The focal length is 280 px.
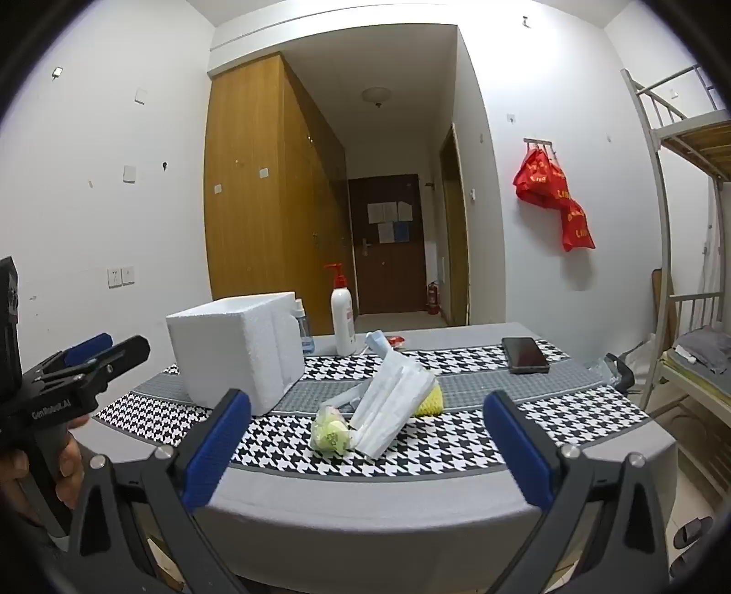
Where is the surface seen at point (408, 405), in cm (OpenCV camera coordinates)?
(4.7, 10.5, 29.7)

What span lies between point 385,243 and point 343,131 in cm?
173.3

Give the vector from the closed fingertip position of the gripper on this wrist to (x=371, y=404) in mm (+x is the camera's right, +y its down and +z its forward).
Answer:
(6, 83, 214)

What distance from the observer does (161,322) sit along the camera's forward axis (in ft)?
4.048

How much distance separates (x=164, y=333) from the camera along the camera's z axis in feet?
4.102

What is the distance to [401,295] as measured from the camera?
413.5 centimetres

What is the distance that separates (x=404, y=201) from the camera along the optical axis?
383.9cm

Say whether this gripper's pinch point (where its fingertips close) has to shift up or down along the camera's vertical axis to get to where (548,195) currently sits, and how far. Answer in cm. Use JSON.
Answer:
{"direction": "up", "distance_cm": 64.5}

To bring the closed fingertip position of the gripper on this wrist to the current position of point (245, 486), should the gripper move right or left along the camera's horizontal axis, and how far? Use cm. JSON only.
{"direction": "left", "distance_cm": 13.1}

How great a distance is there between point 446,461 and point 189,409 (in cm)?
41.3

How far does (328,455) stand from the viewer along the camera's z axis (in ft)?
0.961

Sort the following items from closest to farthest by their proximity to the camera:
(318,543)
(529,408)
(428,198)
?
(318,543), (529,408), (428,198)

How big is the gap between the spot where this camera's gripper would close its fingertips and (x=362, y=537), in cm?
17.0

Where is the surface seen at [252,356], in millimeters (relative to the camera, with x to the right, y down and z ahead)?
(-155, 63, 359)

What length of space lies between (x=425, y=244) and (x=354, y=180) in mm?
1419

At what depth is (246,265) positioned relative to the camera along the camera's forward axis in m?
1.656

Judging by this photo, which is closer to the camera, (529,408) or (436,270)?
(529,408)

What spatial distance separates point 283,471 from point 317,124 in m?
2.936

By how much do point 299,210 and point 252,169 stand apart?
472 millimetres

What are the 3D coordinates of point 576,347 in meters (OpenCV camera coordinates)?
(1.336, 0.228, 1.397)

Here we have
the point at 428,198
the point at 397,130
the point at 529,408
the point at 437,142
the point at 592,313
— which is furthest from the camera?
the point at 428,198

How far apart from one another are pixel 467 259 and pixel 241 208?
175.9 cm

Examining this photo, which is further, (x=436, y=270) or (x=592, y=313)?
(x=436, y=270)

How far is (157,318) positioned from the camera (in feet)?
3.954

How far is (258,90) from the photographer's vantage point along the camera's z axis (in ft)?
4.509

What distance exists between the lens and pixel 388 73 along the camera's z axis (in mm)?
1793

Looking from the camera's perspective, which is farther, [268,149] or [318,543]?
[268,149]
